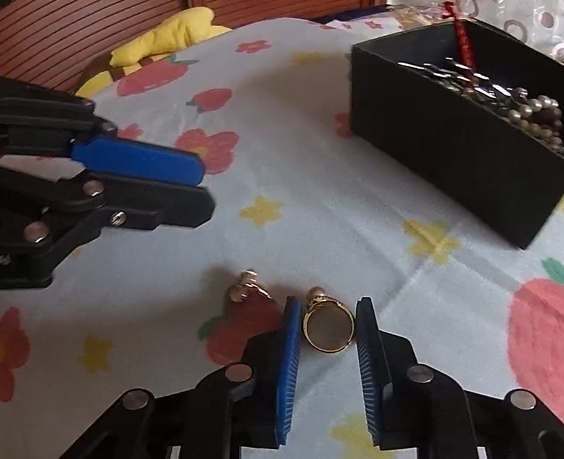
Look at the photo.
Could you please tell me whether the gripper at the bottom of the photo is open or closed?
It is partly open, with a gap between its two fingers.

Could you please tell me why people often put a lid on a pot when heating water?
A lid keeps the heat in, so the water boils sooner.

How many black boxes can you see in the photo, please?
There is one black box.

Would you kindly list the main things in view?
Black gripper fingers with blue pads, patterned cloth, black box, beads, small metallic pieces, yellow item

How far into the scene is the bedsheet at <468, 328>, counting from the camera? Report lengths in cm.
Approx. 11.8 cm

